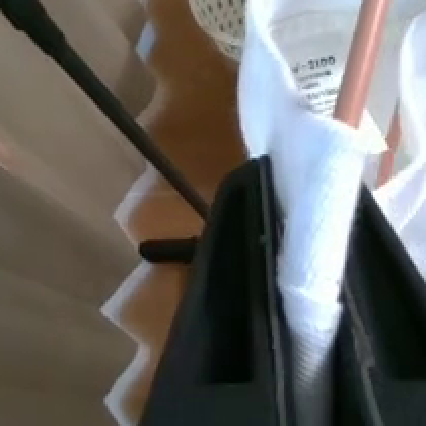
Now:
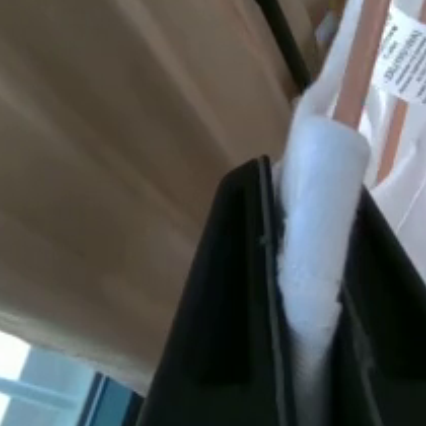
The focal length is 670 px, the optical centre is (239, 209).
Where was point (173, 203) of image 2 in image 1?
[17, 275]
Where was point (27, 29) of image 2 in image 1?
out of view
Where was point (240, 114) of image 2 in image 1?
[73, 157]
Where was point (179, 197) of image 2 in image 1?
[23, 266]
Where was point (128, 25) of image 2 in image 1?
out of view
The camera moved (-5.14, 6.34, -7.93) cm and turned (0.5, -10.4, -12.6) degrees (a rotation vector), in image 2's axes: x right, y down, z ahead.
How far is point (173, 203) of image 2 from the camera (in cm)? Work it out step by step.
Same point in image 1: (17, 275)
Lens distortion: small
With the camera's turn undone = (17, 275) rotated by (-0.5, 10.4, 12.6) degrees = (136, 243)
Shift in y = 243 - 203 = 40 px
Pixels from centre = 243 - 209 = 34 px
Depth = (focal length × move down - pixels from centre × move ahead) / shift = (670 × 6.34 - 34 × (-7.93)) / 40 = (4247.8 - (-269.62)) / 40 = 4517.42 / 40 = 112.9 cm
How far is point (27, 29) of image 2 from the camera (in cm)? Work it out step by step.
Same point in image 1: out of view, so can't triangulate
Depth by eye ≈ 74.8 cm
